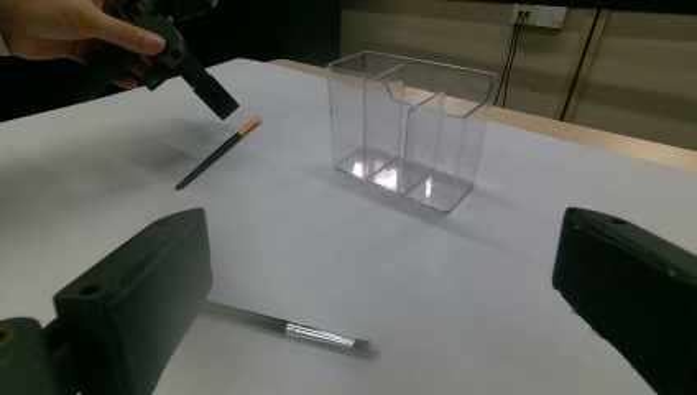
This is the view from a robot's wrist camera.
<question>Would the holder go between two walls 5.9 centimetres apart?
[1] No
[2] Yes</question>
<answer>1</answer>
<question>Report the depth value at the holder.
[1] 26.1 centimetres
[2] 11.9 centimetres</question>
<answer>1</answer>
